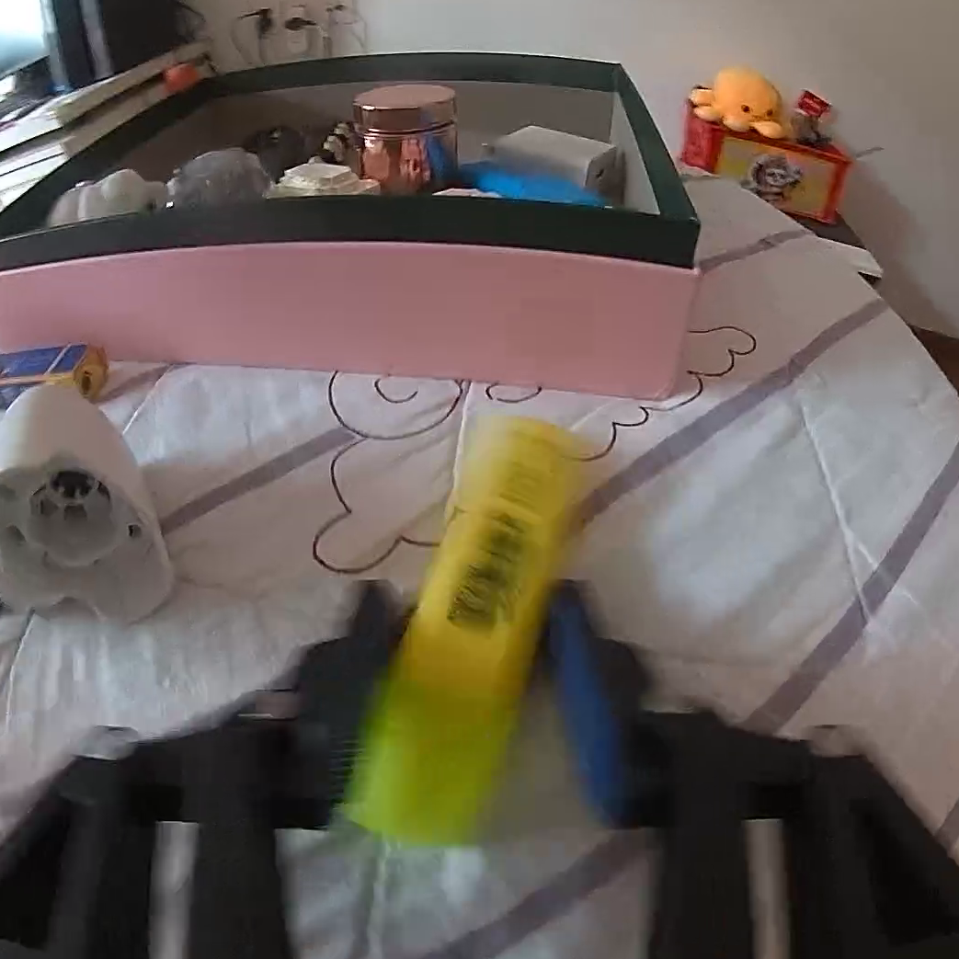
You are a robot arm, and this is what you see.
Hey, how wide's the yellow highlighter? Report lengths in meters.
Approx. 0.025 m
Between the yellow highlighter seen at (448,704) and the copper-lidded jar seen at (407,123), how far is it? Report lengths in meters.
Approx. 0.216 m
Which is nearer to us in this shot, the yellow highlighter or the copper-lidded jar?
The yellow highlighter
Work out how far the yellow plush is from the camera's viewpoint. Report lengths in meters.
Approx. 0.811 m
